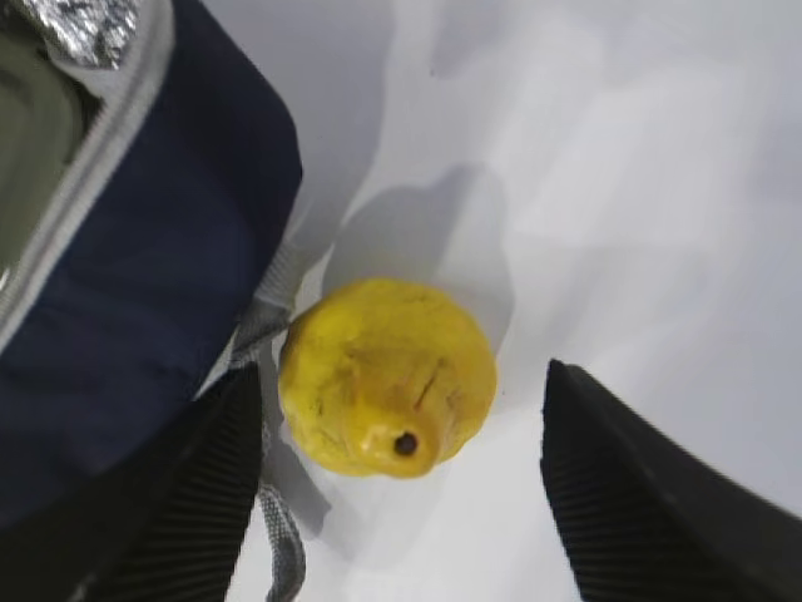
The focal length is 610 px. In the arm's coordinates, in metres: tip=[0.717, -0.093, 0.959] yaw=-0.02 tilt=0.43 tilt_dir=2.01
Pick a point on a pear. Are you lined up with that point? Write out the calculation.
Pear: at (386, 375)
Going straight down, the gripper lands at: (448, 337)
Gap right in the image ~ -0.017 m
Gap up in the image ~ -0.008 m
Image right, in the arm's axes = (cos(yaw), sin(yaw)) = (cos(-0.02), sin(-0.02)) = (1.000, -0.020)
Image up, in the arm's axes = (-sin(yaw), cos(yaw)) = (0.020, 1.000)
Move = gap right * image right + gap up * image up = -0.017 * (1.000, -0.020) + (-0.008) * (0.020, 1.000) = (-0.017, -0.008) m
New position = tip + move = (0.717, -0.093) + (-0.017, -0.008) = (0.700, -0.101) m
Distance to move = sqrt((-0.017)**2 + (-0.008)**2) = 0.019 m
Lined up (within 0.02 m)? 0.019 < 0.02, so yes
